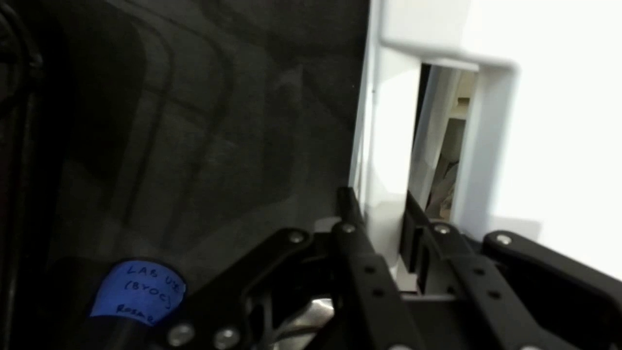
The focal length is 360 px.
Operator: What's farther from the viewpoint: point 60,245 or the white lid at 559,145?
Robot: point 60,245
Operator: For this photo, is point 406,253 or point 336,69 closer to the camera?
Robot: point 406,253
Operator: What distance separates point 225,126 from the camera in centimeters? Leave out the unit.
Robot: 21.9
